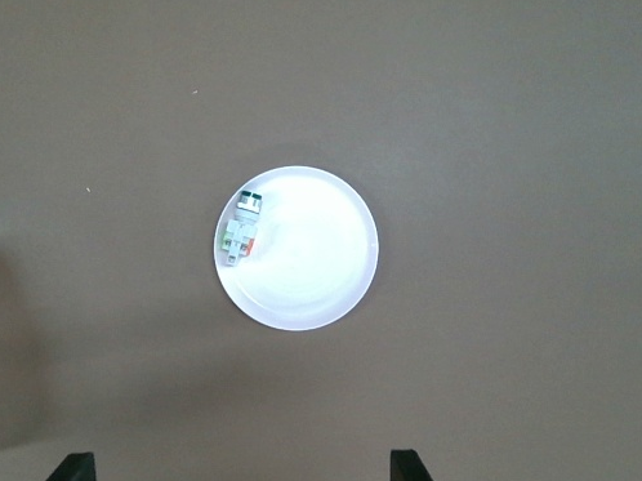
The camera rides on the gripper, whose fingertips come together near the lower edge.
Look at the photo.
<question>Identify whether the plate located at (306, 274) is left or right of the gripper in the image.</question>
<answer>Right</answer>
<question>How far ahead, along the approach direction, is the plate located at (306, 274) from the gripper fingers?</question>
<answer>Roughly 418 mm</answer>
